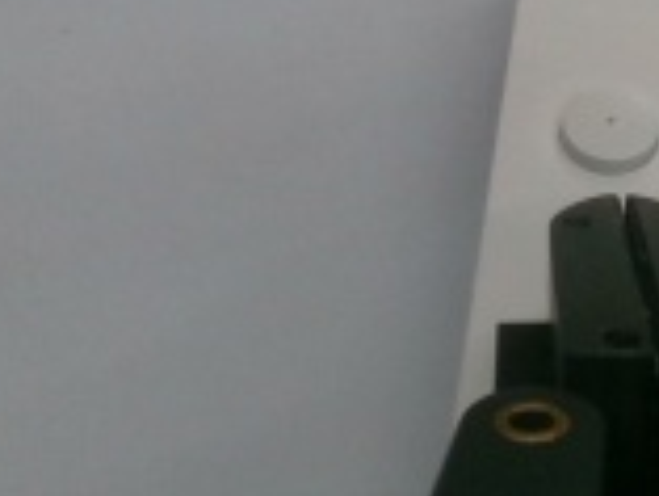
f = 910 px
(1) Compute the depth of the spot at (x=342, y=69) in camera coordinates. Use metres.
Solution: I'd say 0.19 m.
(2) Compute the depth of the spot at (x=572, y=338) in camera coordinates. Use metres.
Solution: I'd say 0.08 m.
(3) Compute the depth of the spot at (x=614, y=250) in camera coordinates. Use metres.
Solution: I'd say 0.09 m.
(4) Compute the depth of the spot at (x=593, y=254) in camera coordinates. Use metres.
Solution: I'd say 0.09 m.
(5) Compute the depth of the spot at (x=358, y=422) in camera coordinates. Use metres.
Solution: I'd say 0.15 m.
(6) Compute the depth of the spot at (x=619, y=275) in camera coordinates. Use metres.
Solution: I'd say 0.09 m.
